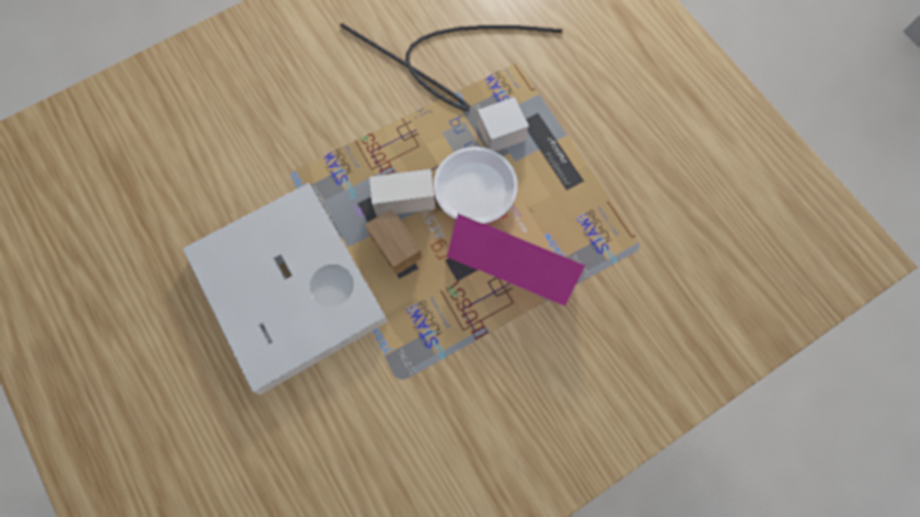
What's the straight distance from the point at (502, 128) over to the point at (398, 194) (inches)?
5.8
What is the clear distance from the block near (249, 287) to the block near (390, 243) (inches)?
1.2
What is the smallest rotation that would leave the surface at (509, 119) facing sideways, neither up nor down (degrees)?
90
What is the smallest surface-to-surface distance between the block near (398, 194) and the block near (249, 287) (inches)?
2.0
